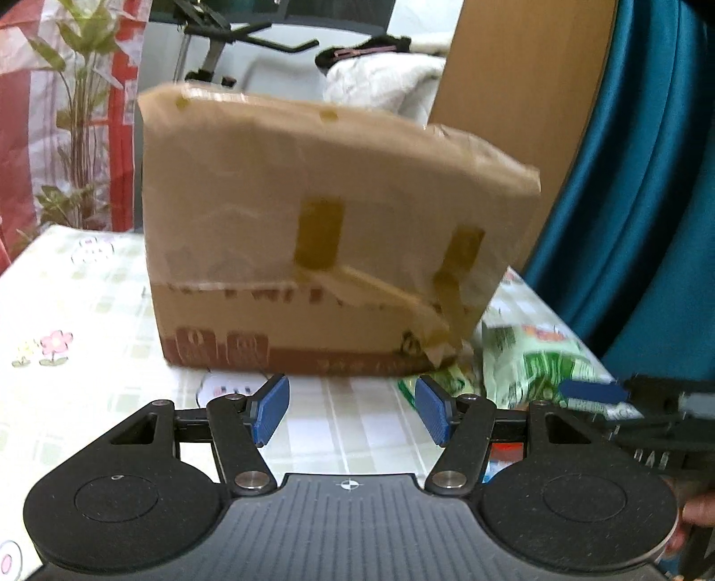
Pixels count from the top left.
Distance of the checked tablecloth near (90, 291) from the lens?

About 301 millimeters

Does the cardboard box near (322, 233) sit beyond the 100 millimeters mark from the camera? Return a boolean.

True

Depth estimate for the wooden panel near (514, 90), please.

About 517 millimeters

How far back from the lens is point (384, 417)?

About 292 millimeters

Which is farther away in this picture, point (218, 254) or point (422, 446)?

Point (422, 446)

Tell me the distance between the camera and point (288, 288).

About 230 millimeters

Are the camera and point (297, 454) separated by more than 120 millimeters? Return a boolean.

True

What's the 3D distance the cardboard box near (322, 233) to the wooden panel near (514, 90)?

About 614 millimeters

